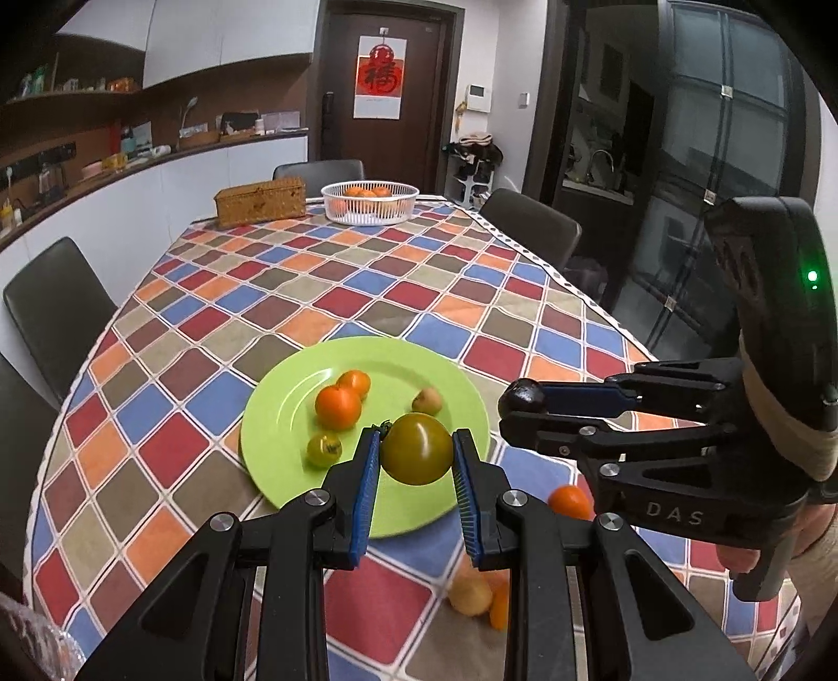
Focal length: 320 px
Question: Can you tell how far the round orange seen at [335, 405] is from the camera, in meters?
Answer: 0.258

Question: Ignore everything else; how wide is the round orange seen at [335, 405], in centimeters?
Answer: 3.9

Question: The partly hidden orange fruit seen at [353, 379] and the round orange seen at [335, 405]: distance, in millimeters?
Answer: 41

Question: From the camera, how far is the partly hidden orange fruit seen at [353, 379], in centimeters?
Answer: 29.3

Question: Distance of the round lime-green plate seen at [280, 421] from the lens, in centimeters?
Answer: 26.9

